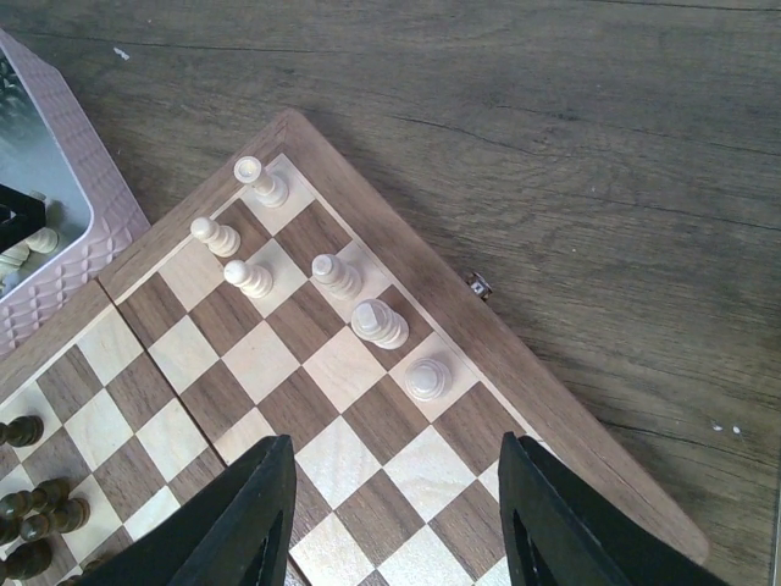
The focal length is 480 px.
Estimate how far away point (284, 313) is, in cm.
23.8
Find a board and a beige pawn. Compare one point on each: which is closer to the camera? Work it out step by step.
Board: pixel (397, 503), depth: about 21.3 cm
Beige pawn: pixel (223, 241), depth: about 23.8 cm
Comparison: 21.3 < 23.8
Closer: board
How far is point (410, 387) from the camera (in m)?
0.219
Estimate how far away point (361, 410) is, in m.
0.223
